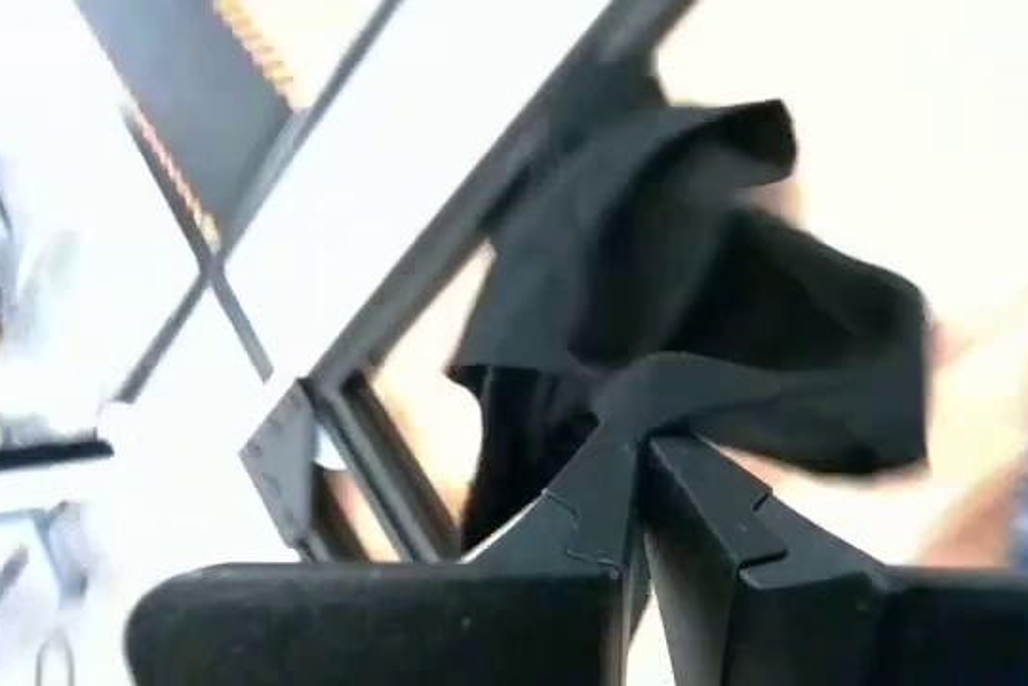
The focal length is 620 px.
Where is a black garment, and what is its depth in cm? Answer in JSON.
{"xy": [671, 313], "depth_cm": 18.8}
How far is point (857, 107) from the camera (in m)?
0.196
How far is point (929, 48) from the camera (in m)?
0.186
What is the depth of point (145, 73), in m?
0.375
